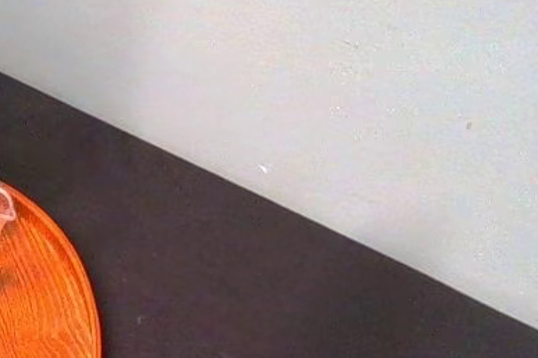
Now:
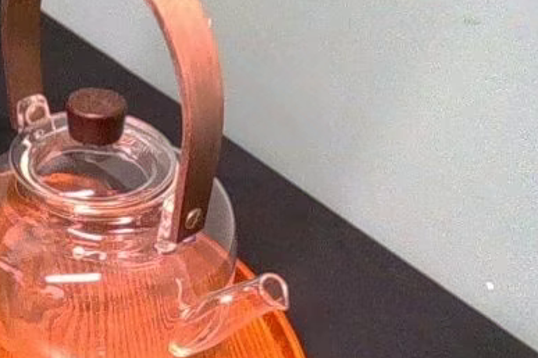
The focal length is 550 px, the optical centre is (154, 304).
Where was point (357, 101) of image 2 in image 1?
[110, 15]
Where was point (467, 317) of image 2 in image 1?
[248, 202]
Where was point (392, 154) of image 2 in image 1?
[153, 62]
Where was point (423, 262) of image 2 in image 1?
[207, 161]
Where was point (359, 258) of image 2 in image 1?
[147, 169]
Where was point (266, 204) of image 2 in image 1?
[54, 136]
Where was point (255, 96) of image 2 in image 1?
[25, 29]
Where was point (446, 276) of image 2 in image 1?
[228, 170]
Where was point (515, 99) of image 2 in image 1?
out of view
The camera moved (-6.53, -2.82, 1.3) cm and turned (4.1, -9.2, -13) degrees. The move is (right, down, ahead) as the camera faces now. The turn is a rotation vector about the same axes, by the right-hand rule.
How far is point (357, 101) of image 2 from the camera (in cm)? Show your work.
In image 1: (110, 15)
Lens distortion: small
With the camera's turn undone = (110, 15) rotated by (-4.1, 9.2, 13) degrees = (258, 68)
Disparity in x = 258 - 357 = -99 px
Pixels from centre = 258 - 154 = 104 px
Depth = (focal length * move right - pixels from centre * move ahead) / disparity = (550 * (-6.53) - 104 * 1.3) / (-99) = (-3591.5 - 135.2) / (-99) = -3726.7 / (-99) = 37.6 cm
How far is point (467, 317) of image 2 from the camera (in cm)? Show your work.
In image 1: (248, 202)
Lens distortion: small
With the camera's turn undone = (248, 202) rotated by (-4.1, 9.2, 13) degrees = (357, 273)
Disparity in x = 357 - 467 = -110 px
Pixels from centre = 357 - 154 = 203 px
Depth = (focal length * move right - pixels from centre * move ahead) / disparity = (550 * (-6.53) - 203 * 1.3) / (-110) = (-3591.5 - 263.9) / (-110) = -3855.4 / (-110) = 35.0 cm
